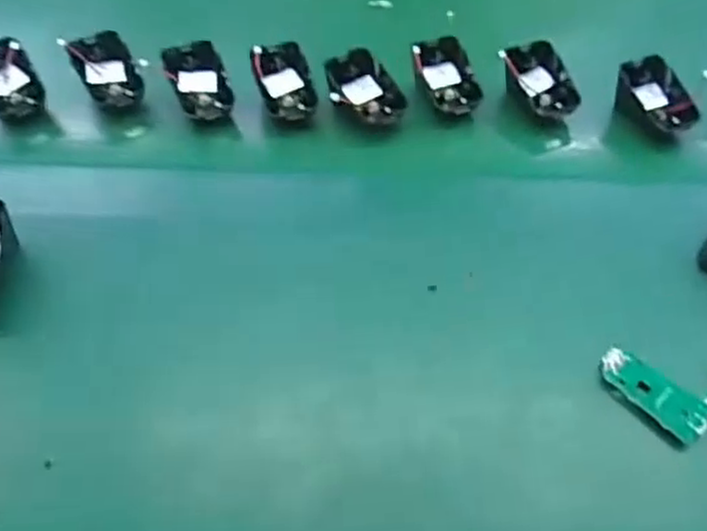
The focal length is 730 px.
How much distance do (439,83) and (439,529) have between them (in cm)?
35.1

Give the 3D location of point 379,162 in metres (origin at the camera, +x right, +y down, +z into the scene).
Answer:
(0.022, -0.083, 0.580)

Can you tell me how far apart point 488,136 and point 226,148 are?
21.5cm

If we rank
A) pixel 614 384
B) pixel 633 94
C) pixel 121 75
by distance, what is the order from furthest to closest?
pixel 121 75, pixel 633 94, pixel 614 384

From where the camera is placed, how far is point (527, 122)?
57.6 cm

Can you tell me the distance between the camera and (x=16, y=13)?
3.035 feet

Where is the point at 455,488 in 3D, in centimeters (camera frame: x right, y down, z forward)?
(7.9, 17.1, 56.7)

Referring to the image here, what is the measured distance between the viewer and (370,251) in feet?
1.875

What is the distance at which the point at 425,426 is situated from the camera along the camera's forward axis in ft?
1.893

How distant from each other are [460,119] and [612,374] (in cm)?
25.7

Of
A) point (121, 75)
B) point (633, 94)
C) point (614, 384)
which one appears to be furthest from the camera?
point (121, 75)

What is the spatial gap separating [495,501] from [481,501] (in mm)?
11

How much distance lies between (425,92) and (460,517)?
0.334 m

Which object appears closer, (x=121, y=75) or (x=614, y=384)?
(x=614, y=384)

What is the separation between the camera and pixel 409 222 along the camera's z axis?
0.572 metres

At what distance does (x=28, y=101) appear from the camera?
0.586 metres

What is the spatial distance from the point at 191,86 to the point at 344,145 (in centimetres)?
13.0

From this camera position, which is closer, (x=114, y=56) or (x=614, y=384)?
(x=614, y=384)

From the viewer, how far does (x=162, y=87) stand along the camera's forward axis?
59.3cm

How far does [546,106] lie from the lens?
22.27 inches

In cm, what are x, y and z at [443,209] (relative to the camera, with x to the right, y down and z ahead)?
(7.2, -4.5, 57.1)

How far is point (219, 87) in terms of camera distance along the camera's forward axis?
585mm
